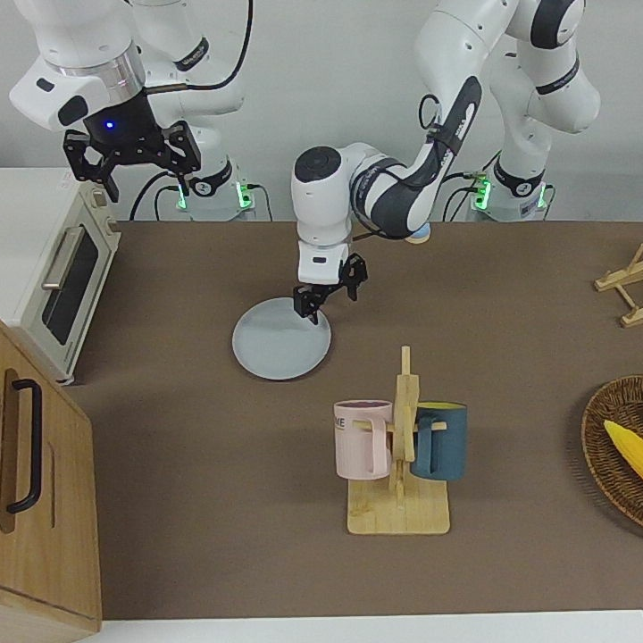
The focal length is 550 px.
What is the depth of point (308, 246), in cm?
87.8
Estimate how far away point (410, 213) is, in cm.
81.0
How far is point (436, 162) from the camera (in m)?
0.804
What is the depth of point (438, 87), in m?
0.800
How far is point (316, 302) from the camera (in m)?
0.994
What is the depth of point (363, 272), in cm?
103.0
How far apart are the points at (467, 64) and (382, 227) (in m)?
0.264
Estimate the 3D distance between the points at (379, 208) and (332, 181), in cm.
8.1
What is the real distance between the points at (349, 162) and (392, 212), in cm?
10.1
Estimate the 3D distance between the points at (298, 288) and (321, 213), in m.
0.189
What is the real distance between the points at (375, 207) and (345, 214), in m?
0.052
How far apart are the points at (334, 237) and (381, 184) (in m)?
0.114
